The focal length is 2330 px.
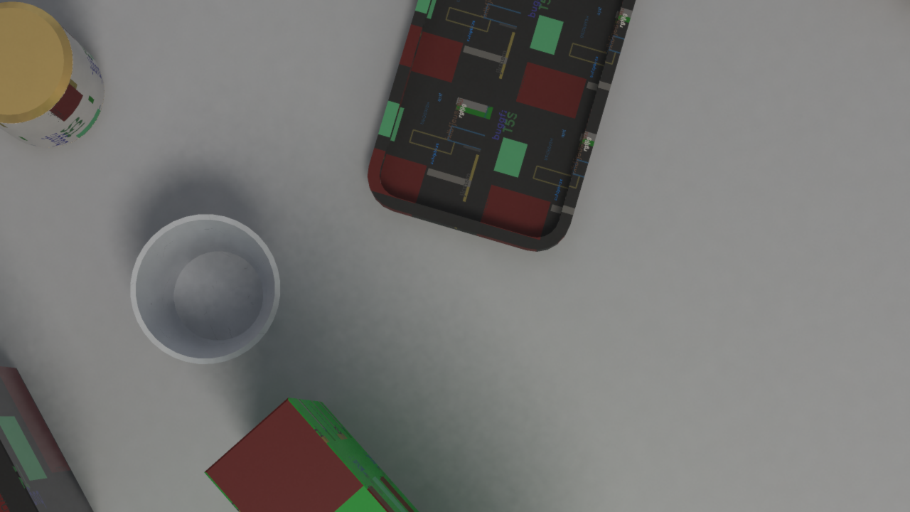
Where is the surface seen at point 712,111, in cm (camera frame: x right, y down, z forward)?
(15.1, -8.5, 137.2)

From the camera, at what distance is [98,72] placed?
53.36 inches

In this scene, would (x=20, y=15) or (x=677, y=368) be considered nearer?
(x=20, y=15)

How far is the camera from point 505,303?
136.5 centimetres

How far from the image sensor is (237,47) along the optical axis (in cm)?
137.5

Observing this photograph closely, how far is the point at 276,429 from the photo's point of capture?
1.083 m

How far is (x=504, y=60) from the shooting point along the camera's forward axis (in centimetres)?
137.1

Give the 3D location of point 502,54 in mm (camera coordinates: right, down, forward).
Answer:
(28, -118, 1372)

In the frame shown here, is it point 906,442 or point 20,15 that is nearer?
point 20,15

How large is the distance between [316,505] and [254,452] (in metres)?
0.038

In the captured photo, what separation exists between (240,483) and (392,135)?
1.123 feet

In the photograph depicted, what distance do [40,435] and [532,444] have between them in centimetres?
28.2

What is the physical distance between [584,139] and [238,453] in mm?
361

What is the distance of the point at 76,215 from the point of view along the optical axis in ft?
4.489

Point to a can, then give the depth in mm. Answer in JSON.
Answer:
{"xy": [45, 79], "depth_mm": 1251}

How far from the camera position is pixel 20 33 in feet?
4.109

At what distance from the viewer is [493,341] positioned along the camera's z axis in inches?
53.66
